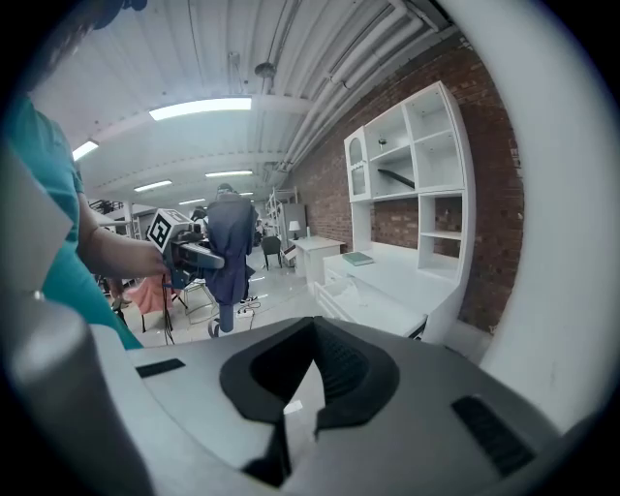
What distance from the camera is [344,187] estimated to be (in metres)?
1.932

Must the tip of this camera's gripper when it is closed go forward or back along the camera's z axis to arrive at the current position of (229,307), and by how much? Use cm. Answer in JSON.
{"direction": "forward", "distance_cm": 17.0}

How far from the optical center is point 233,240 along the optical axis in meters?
0.245

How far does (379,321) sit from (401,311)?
0.461ft

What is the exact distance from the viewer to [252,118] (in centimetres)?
183.7

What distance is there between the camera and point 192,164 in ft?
8.882

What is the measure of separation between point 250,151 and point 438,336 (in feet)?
14.066

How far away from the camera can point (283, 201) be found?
13.201 feet

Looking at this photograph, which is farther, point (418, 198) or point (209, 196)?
point (209, 196)

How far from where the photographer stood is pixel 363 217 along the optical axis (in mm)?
1441

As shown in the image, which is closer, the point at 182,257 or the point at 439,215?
the point at 182,257

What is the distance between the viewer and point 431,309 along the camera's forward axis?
480 mm

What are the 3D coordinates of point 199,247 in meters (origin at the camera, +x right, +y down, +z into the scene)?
(-0.215, 0.003, 0.235)

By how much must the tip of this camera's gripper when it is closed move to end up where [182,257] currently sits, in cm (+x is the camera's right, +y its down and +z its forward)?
(-24.0, -3.2, 11.7)

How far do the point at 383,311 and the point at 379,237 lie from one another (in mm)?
973

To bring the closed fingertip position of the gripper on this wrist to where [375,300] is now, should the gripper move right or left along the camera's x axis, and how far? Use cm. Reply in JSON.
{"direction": "right", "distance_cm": 36.8}

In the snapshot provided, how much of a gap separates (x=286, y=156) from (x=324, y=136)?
1.026 metres

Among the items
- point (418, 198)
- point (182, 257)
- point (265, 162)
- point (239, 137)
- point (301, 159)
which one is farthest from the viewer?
point (265, 162)

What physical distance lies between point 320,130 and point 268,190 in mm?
3050

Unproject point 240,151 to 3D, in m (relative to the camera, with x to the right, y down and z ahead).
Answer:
(-1.705, -2.237, 2.901)

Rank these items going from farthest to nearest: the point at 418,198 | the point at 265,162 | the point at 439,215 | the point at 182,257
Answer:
the point at 265,162, the point at 418,198, the point at 439,215, the point at 182,257

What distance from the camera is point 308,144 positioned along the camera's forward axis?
7.633 feet

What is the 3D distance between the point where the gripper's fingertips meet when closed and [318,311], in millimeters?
1770

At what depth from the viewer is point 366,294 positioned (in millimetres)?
828

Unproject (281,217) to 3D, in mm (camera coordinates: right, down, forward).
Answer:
(-708, -647, 3214)

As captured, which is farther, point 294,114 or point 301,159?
point 301,159

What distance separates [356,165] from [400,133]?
46.3 cm
